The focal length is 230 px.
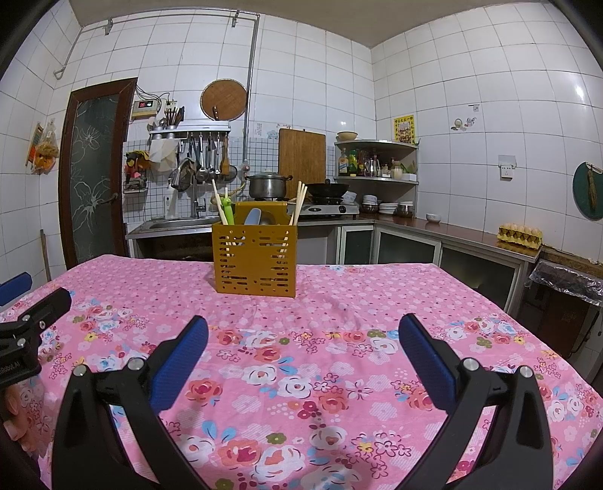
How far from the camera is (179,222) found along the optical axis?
1326 mm

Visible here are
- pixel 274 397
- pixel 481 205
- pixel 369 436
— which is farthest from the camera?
pixel 481 205

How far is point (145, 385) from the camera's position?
51mm

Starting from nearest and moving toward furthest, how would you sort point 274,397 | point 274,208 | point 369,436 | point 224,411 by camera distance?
point 369,436 → point 224,411 → point 274,397 → point 274,208

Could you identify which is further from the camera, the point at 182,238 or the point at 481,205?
the point at 481,205

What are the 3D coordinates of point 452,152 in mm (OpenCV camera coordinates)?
(1180, -746, 1435)

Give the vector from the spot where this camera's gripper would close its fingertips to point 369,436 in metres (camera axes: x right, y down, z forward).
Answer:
(0.055, 0.122, 0.011)

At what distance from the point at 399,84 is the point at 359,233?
1614 millimetres

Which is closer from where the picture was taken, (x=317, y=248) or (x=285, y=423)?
(x=285, y=423)

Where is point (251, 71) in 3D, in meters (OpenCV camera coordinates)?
(-0.409, -1.426, 1.458)

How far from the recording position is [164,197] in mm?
1424

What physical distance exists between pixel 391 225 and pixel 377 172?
608 mm

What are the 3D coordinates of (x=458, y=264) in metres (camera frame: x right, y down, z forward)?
(0.838, 0.094, 1.044)

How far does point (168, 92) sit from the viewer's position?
1.22 m

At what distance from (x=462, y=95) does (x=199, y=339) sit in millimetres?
2111

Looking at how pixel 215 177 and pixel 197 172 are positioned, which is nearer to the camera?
pixel 197 172

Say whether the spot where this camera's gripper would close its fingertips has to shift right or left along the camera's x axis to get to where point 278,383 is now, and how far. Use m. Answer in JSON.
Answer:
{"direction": "left", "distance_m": 0.026}

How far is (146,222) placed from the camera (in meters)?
1.32

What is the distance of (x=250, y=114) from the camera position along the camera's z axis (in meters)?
1.56

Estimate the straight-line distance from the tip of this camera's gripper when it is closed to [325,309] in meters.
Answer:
0.25

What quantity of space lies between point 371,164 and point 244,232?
1683 millimetres

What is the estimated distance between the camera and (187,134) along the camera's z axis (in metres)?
1.32

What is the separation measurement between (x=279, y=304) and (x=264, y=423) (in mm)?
233

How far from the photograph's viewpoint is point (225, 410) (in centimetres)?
16.6

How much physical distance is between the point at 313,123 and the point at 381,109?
0.82m

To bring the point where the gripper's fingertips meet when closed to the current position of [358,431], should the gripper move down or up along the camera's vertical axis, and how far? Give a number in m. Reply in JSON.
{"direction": "down", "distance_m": 0.120}

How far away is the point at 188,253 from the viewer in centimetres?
113.8
